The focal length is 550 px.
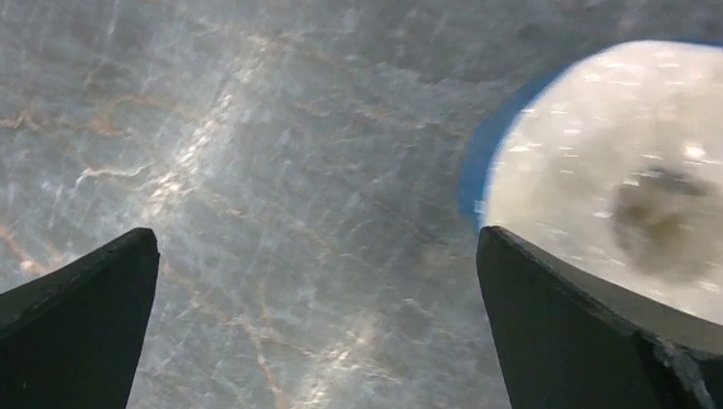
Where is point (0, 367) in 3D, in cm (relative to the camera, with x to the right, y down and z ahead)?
(-5.1, 2.3, 7.4)

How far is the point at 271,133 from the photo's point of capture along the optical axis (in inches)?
10.92

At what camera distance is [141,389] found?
0.300m

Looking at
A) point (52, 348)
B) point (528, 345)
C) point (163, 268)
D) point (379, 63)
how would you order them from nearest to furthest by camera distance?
point (52, 348) → point (528, 345) → point (379, 63) → point (163, 268)

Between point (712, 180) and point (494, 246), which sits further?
point (712, 180)

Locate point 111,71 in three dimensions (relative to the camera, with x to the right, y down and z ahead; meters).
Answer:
(-0.133, -0.070, 0.279)

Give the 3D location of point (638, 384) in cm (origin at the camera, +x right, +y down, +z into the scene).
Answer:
(3.8, 2.5, 8.0)

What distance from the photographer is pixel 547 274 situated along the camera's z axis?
0.109 m

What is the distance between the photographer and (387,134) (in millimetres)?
274

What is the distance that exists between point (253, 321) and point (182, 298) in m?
0.041

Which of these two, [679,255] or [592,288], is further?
[679,255]

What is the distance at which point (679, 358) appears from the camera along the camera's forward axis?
0.233 ft

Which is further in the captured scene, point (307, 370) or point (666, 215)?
point (307, 370)

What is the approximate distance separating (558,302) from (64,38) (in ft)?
0.926

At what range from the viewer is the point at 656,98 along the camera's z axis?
16.4cm

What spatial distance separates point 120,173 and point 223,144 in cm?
6.0

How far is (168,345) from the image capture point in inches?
11.64

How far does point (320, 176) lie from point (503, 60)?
105 mm

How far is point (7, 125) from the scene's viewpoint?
0.940ft

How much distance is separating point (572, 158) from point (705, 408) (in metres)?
0.112

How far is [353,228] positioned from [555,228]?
12.5cm

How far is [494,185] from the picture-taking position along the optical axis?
173 millimetres

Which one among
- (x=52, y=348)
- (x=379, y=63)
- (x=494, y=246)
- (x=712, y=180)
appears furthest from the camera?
(x=379, y=63)
